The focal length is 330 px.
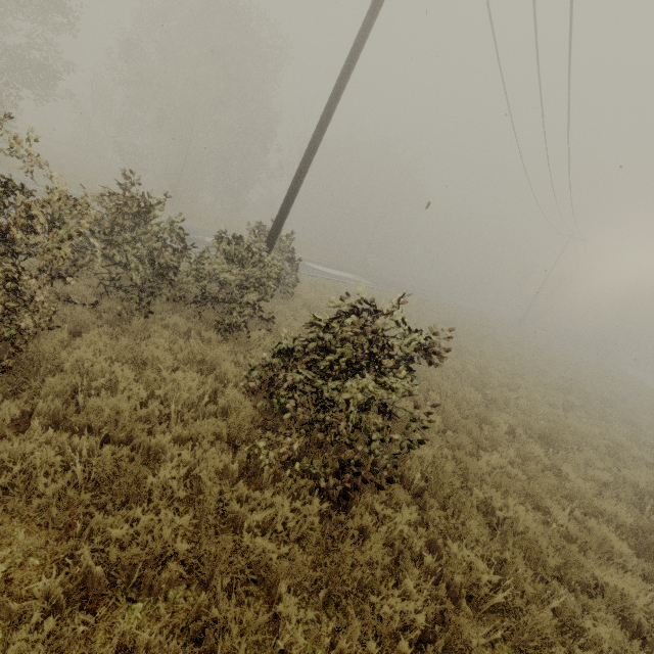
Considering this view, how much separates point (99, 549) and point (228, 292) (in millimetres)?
5479

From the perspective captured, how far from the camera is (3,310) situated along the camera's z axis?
13.7ft

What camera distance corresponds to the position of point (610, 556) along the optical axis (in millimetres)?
5730

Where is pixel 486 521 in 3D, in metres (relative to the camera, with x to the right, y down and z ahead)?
(2.65, 3.22, 5.41)

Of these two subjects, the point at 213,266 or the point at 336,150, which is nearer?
the point at 213,266

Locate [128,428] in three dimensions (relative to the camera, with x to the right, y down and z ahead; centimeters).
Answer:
(-265, 135, 436)

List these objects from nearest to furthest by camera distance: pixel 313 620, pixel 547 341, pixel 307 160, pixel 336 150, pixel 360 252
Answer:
1. pixel 313 620
2. pixel 307 160
3. pixel 547 341
4. pixel 336 150
5. pixel 360 252

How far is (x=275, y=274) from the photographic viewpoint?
823cm

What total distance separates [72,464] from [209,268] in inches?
190

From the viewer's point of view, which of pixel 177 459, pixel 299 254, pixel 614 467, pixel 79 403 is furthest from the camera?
pixel 299 254

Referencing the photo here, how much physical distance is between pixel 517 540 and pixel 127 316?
8.03 m

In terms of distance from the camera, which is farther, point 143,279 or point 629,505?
point 629,505

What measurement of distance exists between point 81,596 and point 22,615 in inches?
14.9

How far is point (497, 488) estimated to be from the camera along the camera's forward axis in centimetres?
616

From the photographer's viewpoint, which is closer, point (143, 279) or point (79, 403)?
point (79, 403)

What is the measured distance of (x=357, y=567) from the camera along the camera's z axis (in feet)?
11.8

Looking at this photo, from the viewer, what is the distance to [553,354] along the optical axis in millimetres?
29531

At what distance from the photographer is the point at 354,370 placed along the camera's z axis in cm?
439

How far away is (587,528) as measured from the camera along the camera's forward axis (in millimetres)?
6324

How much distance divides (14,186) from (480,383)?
13441mm

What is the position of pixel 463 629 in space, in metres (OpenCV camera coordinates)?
(1.39, 3.09, 3.34)

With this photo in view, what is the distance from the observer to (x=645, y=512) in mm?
7836
